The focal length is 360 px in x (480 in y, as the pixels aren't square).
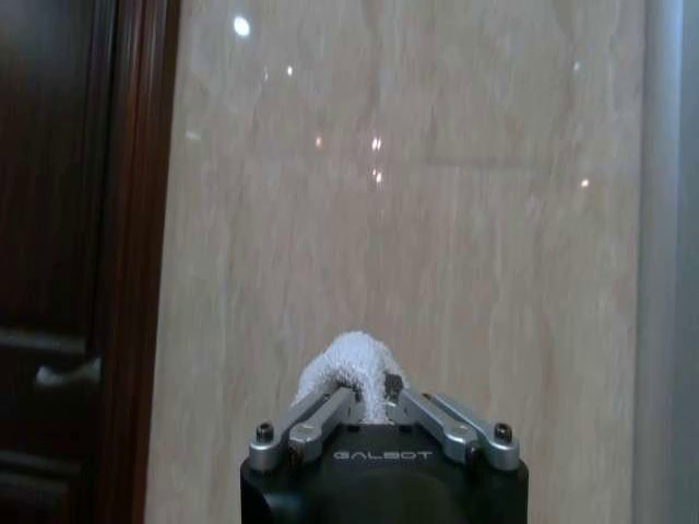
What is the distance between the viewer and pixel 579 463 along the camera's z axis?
44.3cm

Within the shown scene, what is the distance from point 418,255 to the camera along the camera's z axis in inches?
19.61

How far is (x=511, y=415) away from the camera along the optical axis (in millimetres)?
452

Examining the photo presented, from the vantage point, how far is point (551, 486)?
17.52 inches

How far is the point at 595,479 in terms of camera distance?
0.439m

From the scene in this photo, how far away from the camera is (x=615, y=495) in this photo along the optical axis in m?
0.434

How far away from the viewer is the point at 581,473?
0.442 meters

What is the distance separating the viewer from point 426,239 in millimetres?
497
